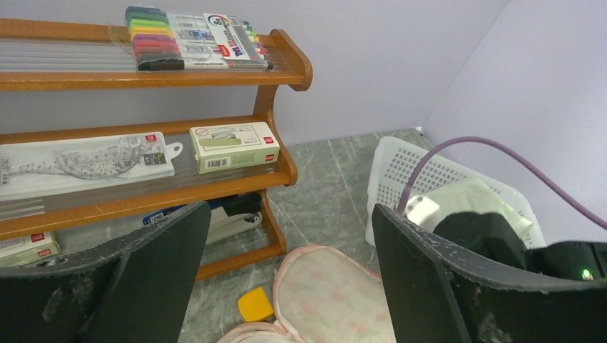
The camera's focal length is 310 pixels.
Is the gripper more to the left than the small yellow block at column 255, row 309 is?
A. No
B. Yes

A

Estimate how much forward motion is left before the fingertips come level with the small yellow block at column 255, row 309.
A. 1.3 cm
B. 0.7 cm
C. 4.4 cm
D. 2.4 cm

C

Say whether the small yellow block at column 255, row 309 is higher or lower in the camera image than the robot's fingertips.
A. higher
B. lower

B

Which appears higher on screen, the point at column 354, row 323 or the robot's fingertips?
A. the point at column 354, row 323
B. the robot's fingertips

B

